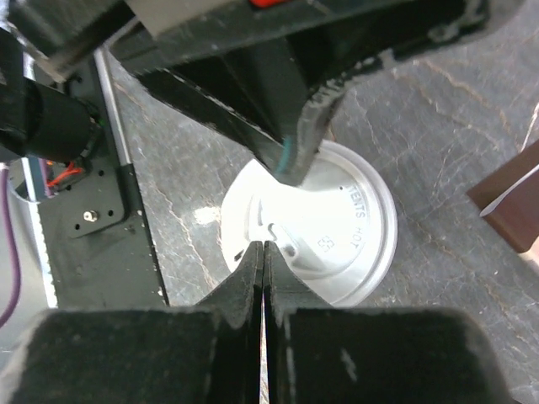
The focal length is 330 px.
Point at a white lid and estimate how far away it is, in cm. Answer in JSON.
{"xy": [332, 226], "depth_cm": 15.5}
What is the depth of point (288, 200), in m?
0.162
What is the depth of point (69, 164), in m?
0.314
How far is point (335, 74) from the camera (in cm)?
6.2
